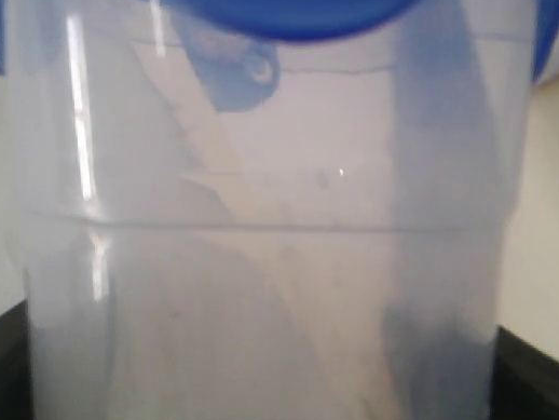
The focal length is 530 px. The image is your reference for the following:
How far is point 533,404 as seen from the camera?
7.8cm

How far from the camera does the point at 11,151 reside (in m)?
0.432

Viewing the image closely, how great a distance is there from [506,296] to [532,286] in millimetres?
17

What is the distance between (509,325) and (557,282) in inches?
1.75

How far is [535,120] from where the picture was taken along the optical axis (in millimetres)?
173

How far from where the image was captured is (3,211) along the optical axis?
1.389 ft

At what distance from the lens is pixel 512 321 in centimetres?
23.9

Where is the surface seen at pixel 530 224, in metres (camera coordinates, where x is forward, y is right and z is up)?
(0.199, 0.091, -0.005)

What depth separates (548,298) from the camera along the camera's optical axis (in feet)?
0.700

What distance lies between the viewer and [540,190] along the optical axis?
0.187 meters

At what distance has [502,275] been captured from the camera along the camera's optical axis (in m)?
0.226

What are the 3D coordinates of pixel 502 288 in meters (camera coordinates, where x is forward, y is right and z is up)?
(0.231, 0.094, -0.033)

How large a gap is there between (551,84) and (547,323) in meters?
0.106

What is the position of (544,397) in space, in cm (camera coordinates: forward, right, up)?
(7.5, 3.6, -2.5)

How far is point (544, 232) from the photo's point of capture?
0.644ft
